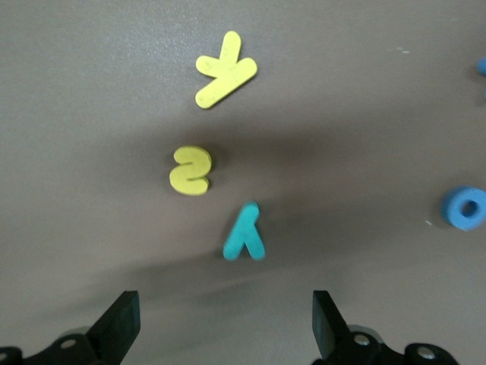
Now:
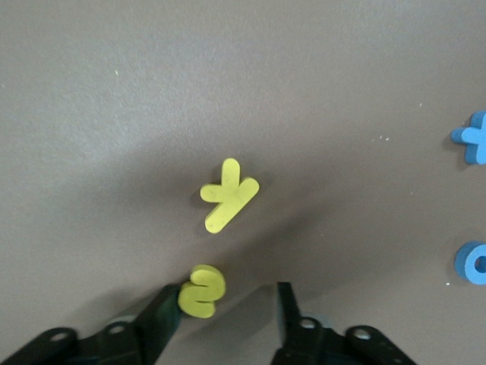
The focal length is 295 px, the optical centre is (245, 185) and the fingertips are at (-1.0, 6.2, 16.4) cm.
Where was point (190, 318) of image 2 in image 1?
[182, 196]
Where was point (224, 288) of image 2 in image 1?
[210, 162]
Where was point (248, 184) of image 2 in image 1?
[246, 64]
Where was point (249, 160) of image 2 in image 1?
[253, 40]
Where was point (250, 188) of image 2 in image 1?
[247, 69]
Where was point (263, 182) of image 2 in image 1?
[263, 67]
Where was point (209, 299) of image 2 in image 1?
[198, 174]
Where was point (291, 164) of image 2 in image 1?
[295, 55]
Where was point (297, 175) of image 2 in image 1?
[299, 68]
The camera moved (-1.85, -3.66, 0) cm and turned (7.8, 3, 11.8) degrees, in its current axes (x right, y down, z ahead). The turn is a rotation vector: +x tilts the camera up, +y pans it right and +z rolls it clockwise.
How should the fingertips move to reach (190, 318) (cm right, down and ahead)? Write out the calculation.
Match in image 1: (182, 196)
Lens distortion: small
With the camera's turn undone = (182, 196) rotated by (-7.8, -3, -11.8) degrees = (172, 252)
Shift in y = 252 - 318 = -66 px
Pixels from centre = 252 - 185 = 67 px
Depth = (focal length * move down - pixels from centre * move ahead) / shift = (295 * (-3.66) - 67 * 0) / (-66) = (-1079.7 - 0) / (-66) = -1079.7 / (-66) = 16.4 cm
Right of the camera = (x - centre x) * depth / focal length = (190 - 245) * 16.4 / 295 = -3.1 cm
Down from the camera = (y - centre y) * depth / focal length = (318 - 185) * 16.4 / 295 = 7.4 cm
Offset = (right, down, depth) - fingertips = (-3.1, 7.4, 16.4) - (-1.0, 6.2, 16.4) = (-2.1, 1.2, 0.0) cm
If I closed now, would that point be between the fingertips? maybe
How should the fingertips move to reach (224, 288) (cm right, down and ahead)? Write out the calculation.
Match in image 1: (210, 162)
Lens distortion: small
With the camera's turn undone = (210, 162) rotated by (-7.8, -3, -11.8) degrees = (194, 211)
Shift in y = 211 - 288 = -77 px
Pixels from centre = 211 - 185 = 26 px
Depth = (focal length * move down - pixels from centre * move ahead) / shift = (295 * (-3.66) - 26 * 0) / (-77) = (-1079.7 - 0) / (-77) = -1079.7 / (-77) = 14.0 cm
Right of the camera = (x - centre x) * depth / focal length = (224 - 245) * 14.0 / 295 = -1.0 cm
Down from the camera = (y - centre y) * depth / focal length = (288 - 185) * 14.0 / 295 = 4.9 cm
Offset = (right, down, depth) - fingertips = (-1.0, 4.9, 14.0) - (-1.0, 6.2, 16.4) = (0.0, -1.3, -2.4) cm
If I closed now, would that point be between the fingertips? maybe
